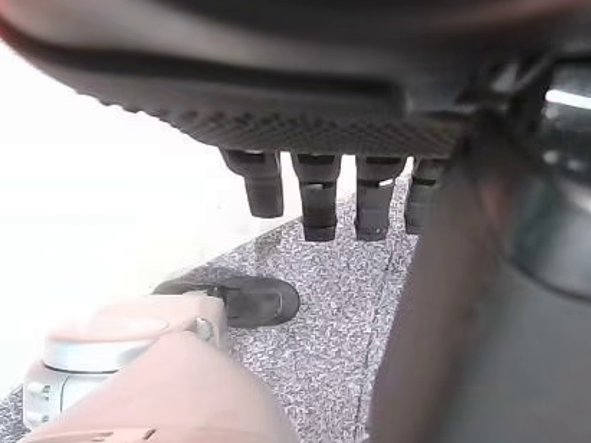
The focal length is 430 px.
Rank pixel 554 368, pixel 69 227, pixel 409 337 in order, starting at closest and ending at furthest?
pixel 554 368, pixel 409 337, pixel 69 227

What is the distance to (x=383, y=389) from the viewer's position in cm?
9.0

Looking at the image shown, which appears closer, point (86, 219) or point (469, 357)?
point (469, 357)

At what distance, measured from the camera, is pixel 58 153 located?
0.65 m

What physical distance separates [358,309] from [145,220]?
0.34 m

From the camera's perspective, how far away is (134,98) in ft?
0.24

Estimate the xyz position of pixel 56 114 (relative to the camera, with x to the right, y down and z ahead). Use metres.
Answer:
(-0.326, -0.144, 0.657)

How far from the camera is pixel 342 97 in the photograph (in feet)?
0.22

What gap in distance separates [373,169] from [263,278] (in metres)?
0.50

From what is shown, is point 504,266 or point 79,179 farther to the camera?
point 79,179

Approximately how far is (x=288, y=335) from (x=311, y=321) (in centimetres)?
4.0

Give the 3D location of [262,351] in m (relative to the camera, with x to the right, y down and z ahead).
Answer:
(-0.048, 0.193, 0.633)

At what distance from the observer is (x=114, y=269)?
631 mm

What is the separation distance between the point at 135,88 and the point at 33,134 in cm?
67.4

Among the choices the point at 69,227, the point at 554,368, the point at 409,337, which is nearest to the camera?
the point at 554,368

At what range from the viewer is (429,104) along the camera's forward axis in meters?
0.07

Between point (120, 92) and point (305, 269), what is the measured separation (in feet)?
1.95

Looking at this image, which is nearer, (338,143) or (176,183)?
(338,143)

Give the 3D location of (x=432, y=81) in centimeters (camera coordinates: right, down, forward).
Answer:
(2.0, -2.0, 6.4)

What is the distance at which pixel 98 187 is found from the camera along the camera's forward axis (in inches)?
25.37

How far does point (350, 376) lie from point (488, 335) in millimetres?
619

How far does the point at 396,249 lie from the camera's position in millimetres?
679

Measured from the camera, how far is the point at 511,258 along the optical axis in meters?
0.06
